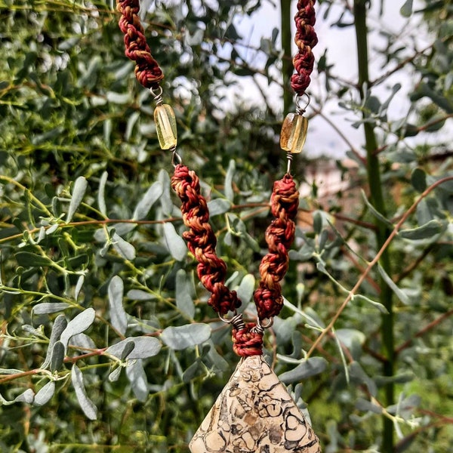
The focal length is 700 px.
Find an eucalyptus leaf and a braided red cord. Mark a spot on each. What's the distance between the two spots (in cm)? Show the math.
Eucalyptus leaf: at (117, 305), depth ≈ 25.4 cm
Braided red cord: at (203, 240), depth ≈ 24.1 cm
Difference in the image plane ≈ 3.9 cm
Depth difference = 25.4 - 24.1 = 1.3 cm
Distance = √(difference in the image plane² + depth difference²) = √(3.9² + 1.3²) = 4.1 cm
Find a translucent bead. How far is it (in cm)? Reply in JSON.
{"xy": [165, 126], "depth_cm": 24.8}
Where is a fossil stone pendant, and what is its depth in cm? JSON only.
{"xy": [255, 416], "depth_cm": 23.0}
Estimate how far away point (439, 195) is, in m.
0.303
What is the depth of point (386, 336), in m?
0.346
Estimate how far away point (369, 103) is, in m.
0.293
